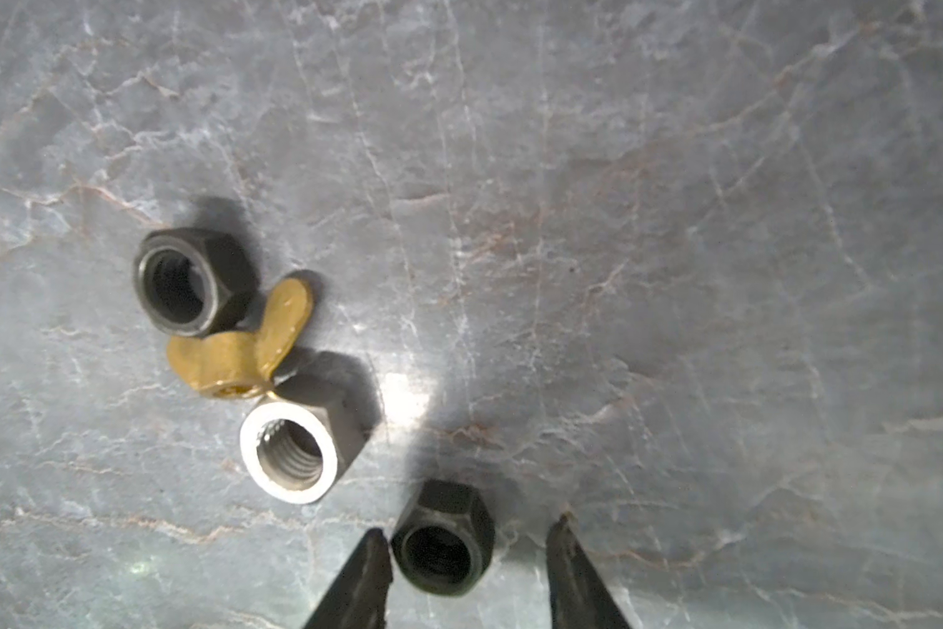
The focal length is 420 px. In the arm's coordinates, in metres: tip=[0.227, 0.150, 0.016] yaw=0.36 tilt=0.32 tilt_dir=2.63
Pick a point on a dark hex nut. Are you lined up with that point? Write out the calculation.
Dark hex nut: pixel (450, 507)
Going straight down, the gripper lands at: (458, 554)
Offset right in the image ≈ -0.002 m
Offset up in the image ≈ 0.010 m
Image right, in the arm's axes = (cos(yaw), sin(yaw)) = (cos(0.36), sin(0.36)) = (0.936, 0.352)
Image up, in the arm's axes = (-sin(yaw), cos(yaw)) = (-0.352, 0.936)
Move = offset right × image right + offset up × image up = -0.002 × (0.936, 0.352) + 0.010 × (-0.352, 0.936) = (-0.005, 0.009) m
New position = tip + move = (0.227, 0.150) + (-0.005, 0.009) = (0.222, 0.159) m
Distance to move = √((-0.005)² + 0.009²) = 0.010 m
Lined up (within 0.02 m)? 0.010 < 0.02, so yes
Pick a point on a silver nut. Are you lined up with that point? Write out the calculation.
Silver nut: pixel (288, 460)
Going straight down, the gripper lands at: (458, 554)
Offset right in the image ≈ -0.042 m
Offset up in the image ≈ 0.015 m
Image right, in the arm's axes = (cos(yaw), sin(yaw)) = (cos(0.36), sin(0.36)) = (0.936, 0.352)
Image up, in the arm's axes = (-sin(yaw), cos(yaw)) = (-0.352, 0.936)
Move = offset right × image right + offset up × image up = -0.042 × (0.936, 0.352) + 0.015 × (-0.352, 0.936) = (-0.045, -0.001) m
New position = tip + move = (0.227, 0.150) + (-0.045, -0.001) = (0.182, 0.149) m
Distance to move = √((-0.045)² + (-0.001)²) = 0.045 m
Lined up (within 0.02 m)? 0.045 ≥ 0.02, so no
